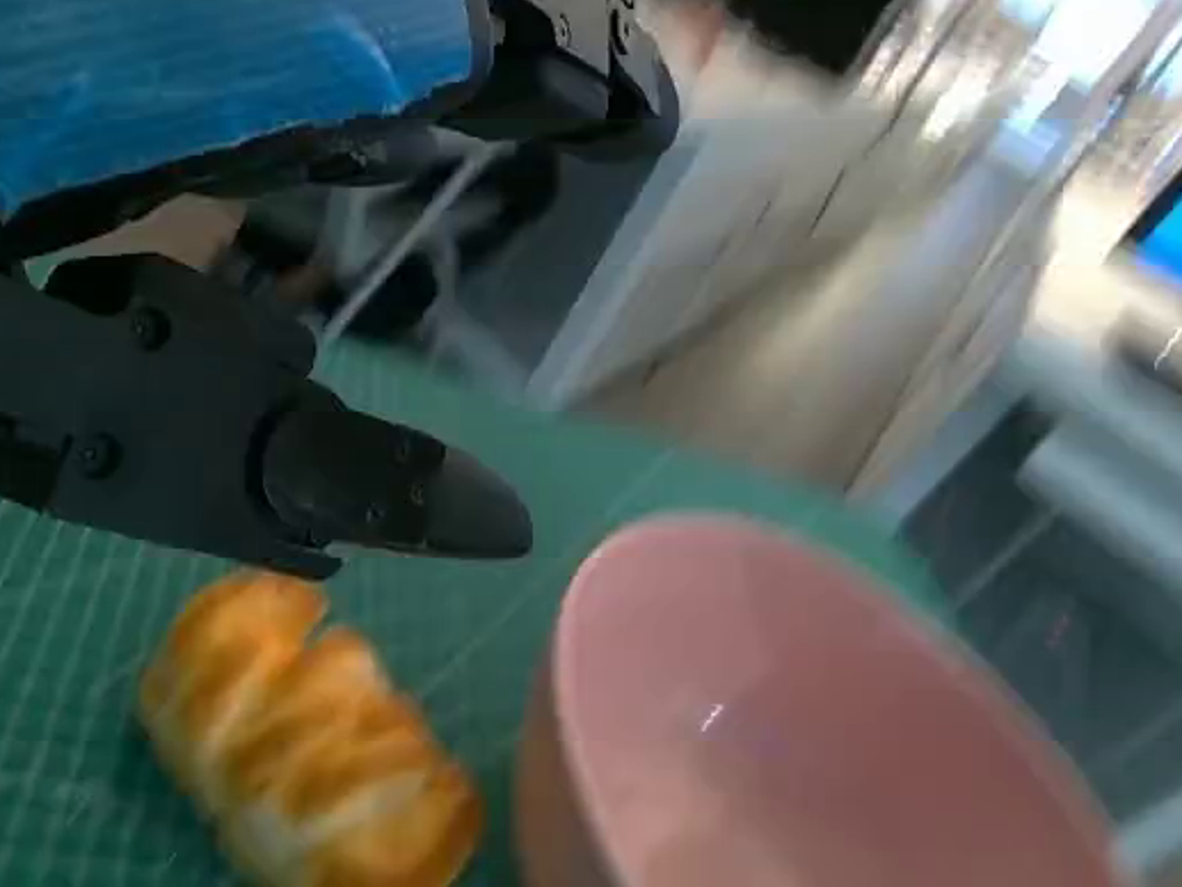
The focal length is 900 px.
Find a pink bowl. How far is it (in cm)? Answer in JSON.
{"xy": [794, 716], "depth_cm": 33.1}
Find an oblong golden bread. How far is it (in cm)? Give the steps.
Location: (309, 750)
Endpoints: (213, 824), (395, 684)
Size in pixels = √((395 - 213)² + (824 - 684)²) = 230 px
Physical size ≈ 6.2 cm
Distance = focal length · physical size / size in pixels = 900 · 6.2 / 230 = 24.3 cm
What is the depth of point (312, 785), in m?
0.24
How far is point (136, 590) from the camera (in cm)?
30.8
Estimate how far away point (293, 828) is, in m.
0.23
